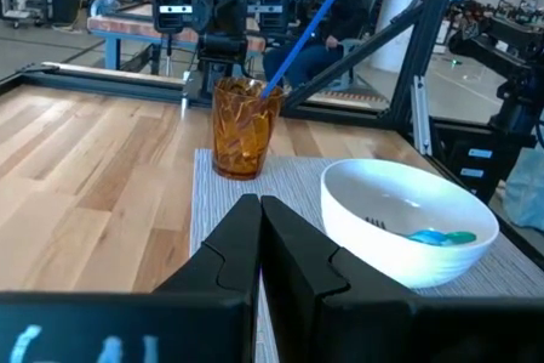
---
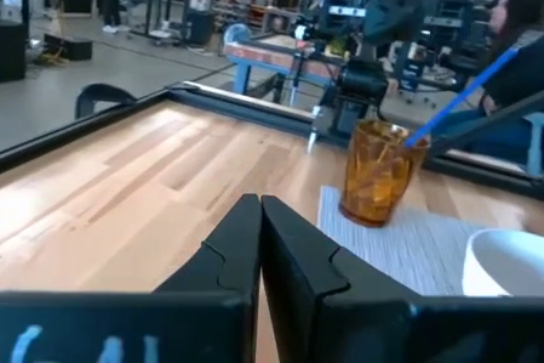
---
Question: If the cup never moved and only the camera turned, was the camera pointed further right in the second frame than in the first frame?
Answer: no

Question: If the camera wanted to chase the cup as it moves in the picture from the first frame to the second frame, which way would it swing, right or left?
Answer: right

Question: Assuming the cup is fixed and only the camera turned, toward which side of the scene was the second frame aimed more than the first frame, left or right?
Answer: left

